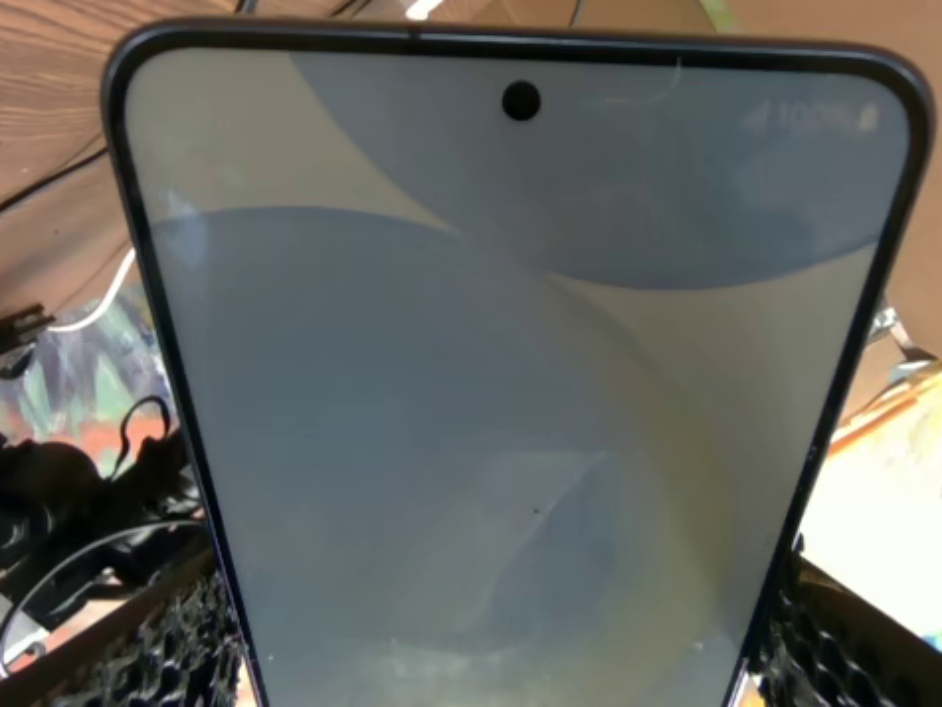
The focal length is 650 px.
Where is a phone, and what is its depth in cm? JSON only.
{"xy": [517, 248], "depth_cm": 6.4}
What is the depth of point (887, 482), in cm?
111.8
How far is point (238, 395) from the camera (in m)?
0.072
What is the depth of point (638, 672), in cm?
9.4
